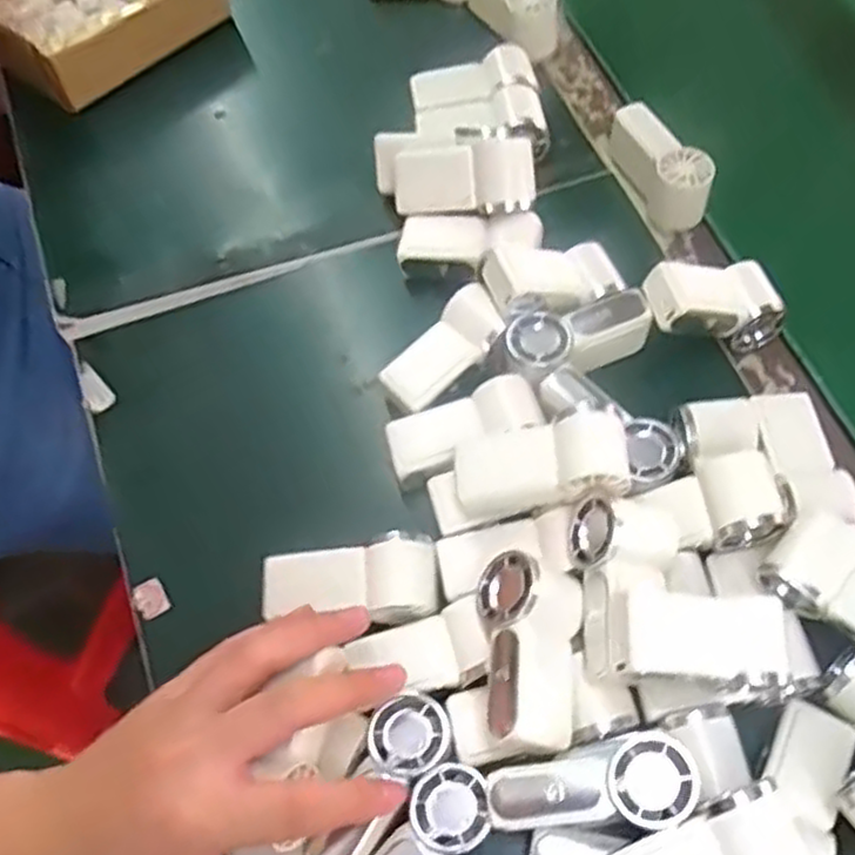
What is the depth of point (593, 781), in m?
0.350
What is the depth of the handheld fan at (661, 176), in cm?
56.5
